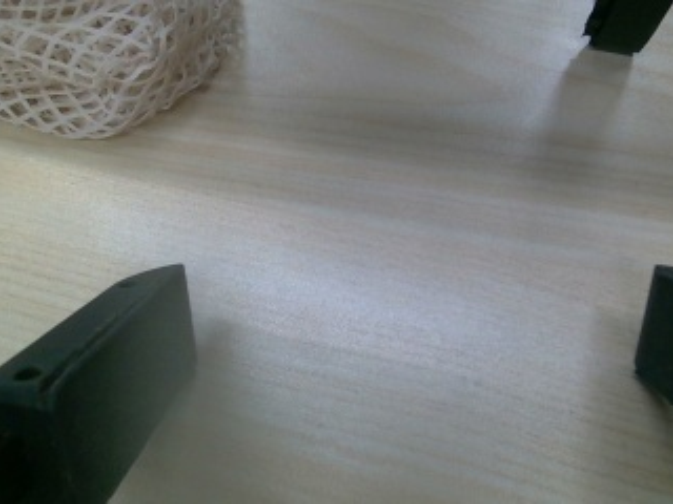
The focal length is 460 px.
The estimated depth of the spot at pixel <53, 297> from the camera is 0.108m.
The depth of the spot at pixel <427, 152> is 0.120m.
From the viewpoint of this photo, the shelf leg @ <625, 24> is 0.122m away.
